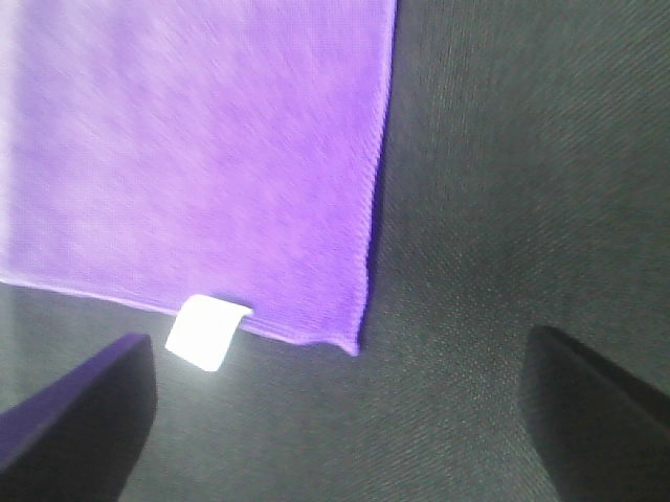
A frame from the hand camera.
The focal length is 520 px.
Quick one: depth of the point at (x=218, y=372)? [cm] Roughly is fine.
24 centimeters.
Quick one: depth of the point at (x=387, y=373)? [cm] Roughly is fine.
21 centimeters.
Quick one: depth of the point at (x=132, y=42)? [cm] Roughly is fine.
24 centimeters.
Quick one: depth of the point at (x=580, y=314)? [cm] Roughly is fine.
18 centimeters.
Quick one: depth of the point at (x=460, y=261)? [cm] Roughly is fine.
20 centimeters.
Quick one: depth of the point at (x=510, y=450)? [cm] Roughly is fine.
20 centimeters.
